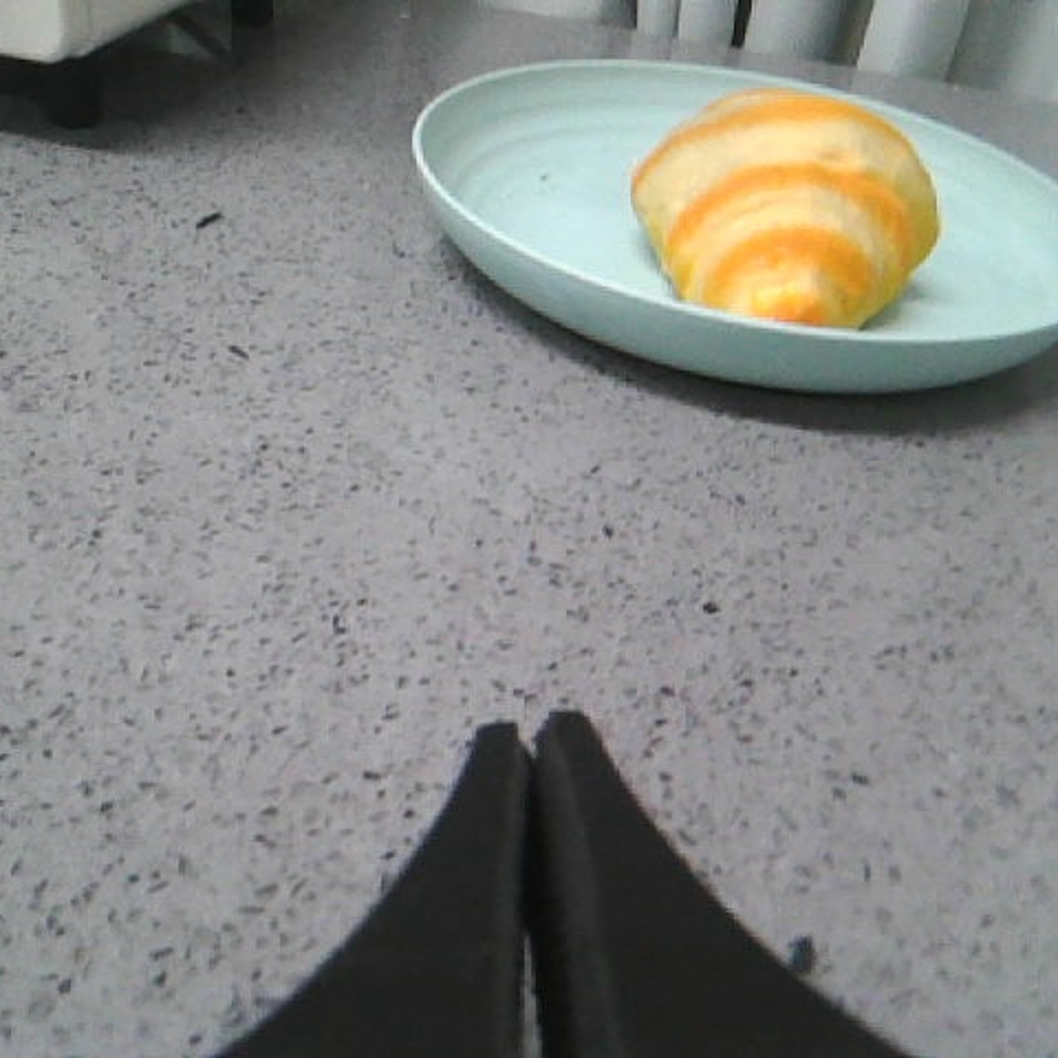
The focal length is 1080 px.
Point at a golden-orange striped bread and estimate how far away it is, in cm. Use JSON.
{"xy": [787, 208], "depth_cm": 27.1}
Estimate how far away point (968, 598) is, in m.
0.219
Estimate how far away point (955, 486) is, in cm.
25.2
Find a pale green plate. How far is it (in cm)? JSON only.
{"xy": [532, 190], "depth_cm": 35.3}
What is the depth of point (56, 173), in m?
0.324
